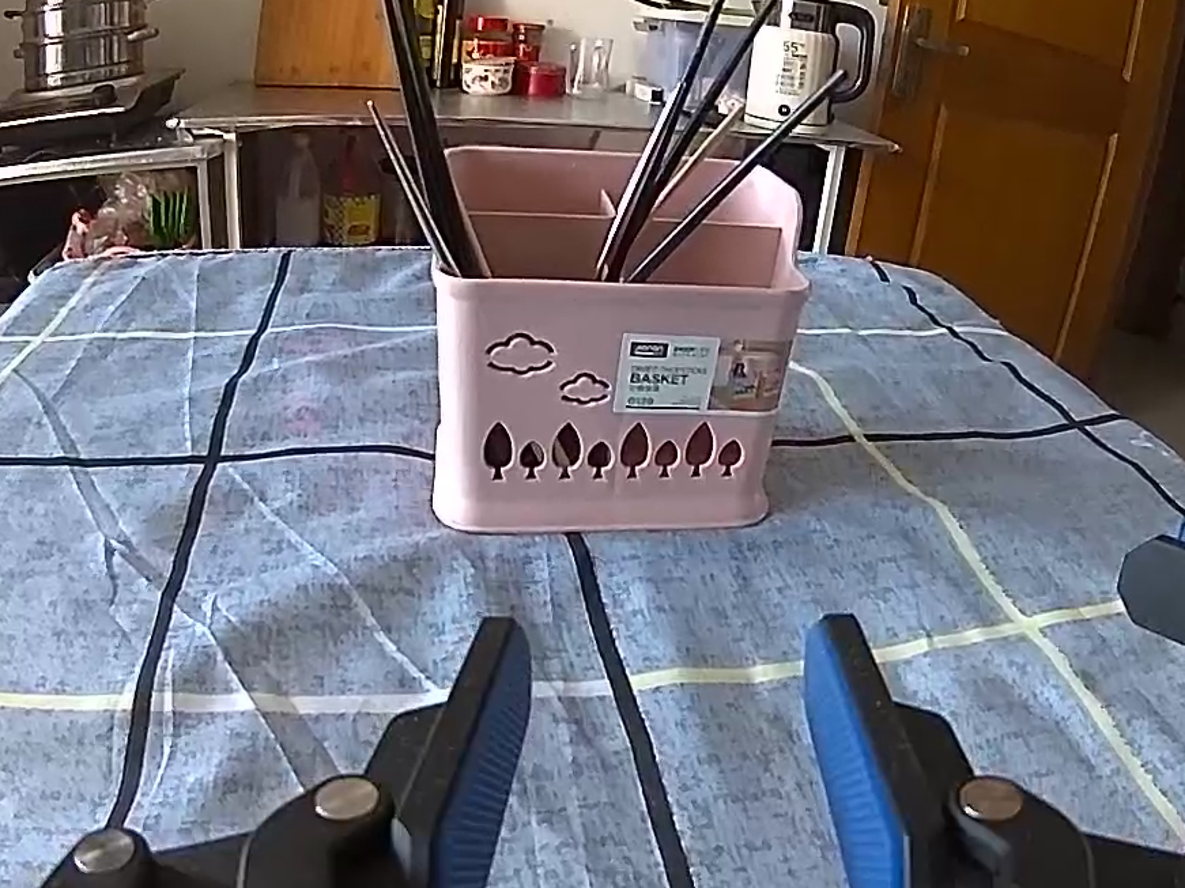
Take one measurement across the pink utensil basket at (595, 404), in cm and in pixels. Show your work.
Actual size ~ 13.8 cm
Edge pixels: (438, 339), (793, 341)
Size in pixels = sqrt((793 - 438)**2 + (341 - 339)**2) = 355 px
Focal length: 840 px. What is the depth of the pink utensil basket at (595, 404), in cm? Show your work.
Distance = focal length * actual size / size in pixels = 840 * 13.8 / 355 = 32.7 cm
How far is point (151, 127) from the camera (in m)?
1.118
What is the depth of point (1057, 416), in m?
0.492
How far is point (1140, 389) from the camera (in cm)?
249.5
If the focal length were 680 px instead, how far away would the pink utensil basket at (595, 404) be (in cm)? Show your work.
Distance = focal length * actual size / size in pixels = 680 * 13.8 / 355 = 26.4 cm
